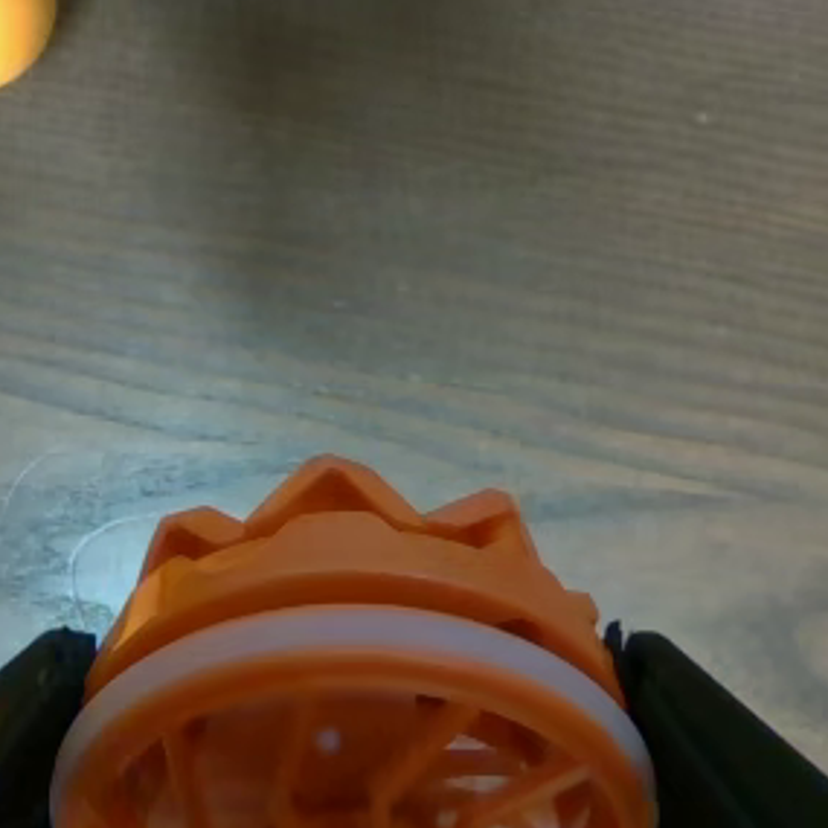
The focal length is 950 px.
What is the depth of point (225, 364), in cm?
23.9
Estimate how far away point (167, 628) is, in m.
0.075
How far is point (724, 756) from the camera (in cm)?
6.8
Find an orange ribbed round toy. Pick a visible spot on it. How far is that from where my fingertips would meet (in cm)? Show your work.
Where the fingertips would meet: at (333, 683), depth ≈ 9.5 cm
Orange ribbed round toy: at (350, 716), depth ≈ 7.2 cm
Forward = object depth − fingertip depth = 7.2 − 9.5 = -2.3 cm
Right of the fingertips ≈ 0.1 cm
Down from the fingertips ≈ -0.6 cm
Straight-line distance = √(forward² + right² + down²) = √((-2.3)² + 0.1² + (-0.6)²) = 2.4 cm
